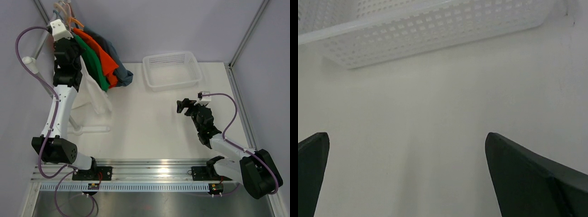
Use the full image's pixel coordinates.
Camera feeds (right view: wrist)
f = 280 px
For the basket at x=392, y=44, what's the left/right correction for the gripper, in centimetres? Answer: Around 1.8 centimetres left.
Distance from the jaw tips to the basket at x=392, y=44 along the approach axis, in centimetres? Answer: The basket at x=392, y=44 is 19.0 centimetres ahead.
